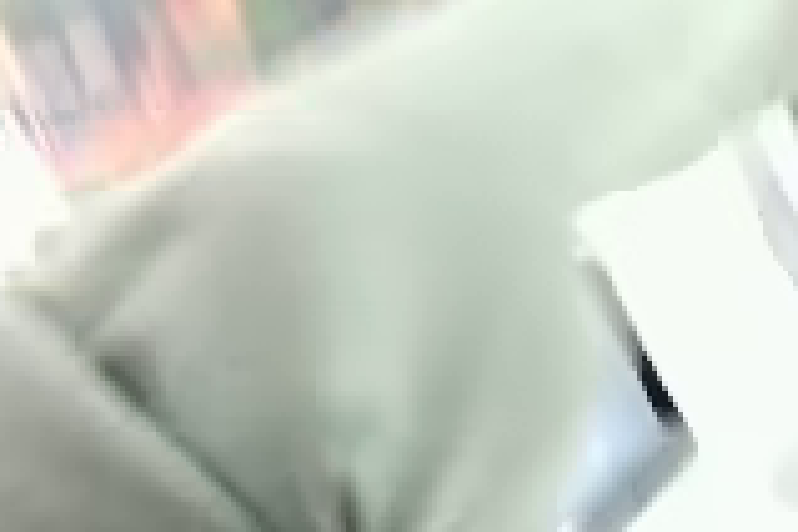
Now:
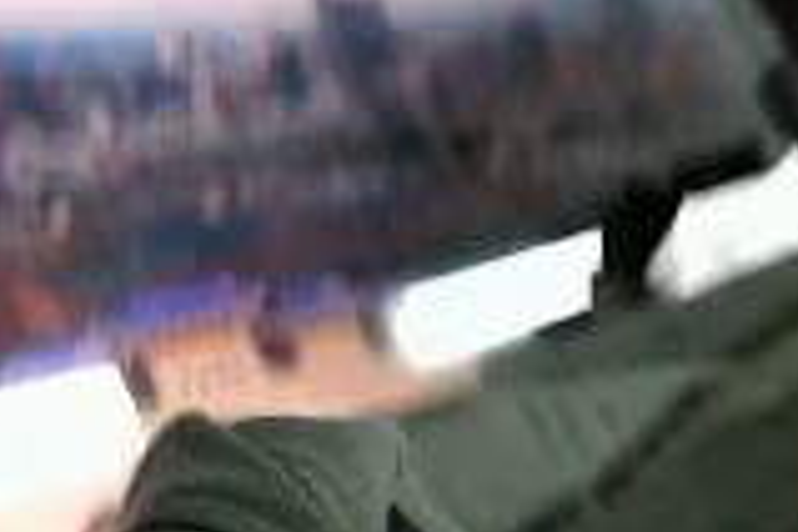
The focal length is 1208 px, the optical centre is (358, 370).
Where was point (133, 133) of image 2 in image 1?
out of view
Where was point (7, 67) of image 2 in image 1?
out of view
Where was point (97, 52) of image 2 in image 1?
out of view
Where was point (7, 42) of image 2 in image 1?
out of view
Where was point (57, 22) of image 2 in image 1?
out of view
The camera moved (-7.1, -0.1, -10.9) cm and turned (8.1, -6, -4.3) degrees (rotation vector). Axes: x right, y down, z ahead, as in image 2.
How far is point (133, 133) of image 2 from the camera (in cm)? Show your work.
Same point in image 1: out of view, so can't triangulate
Depth by eye ≈ 65.9 cm
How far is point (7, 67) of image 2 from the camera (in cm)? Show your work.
Same point in image 1: out of view, so can't triangulate
Depth by eye ≈ 62.7 cm
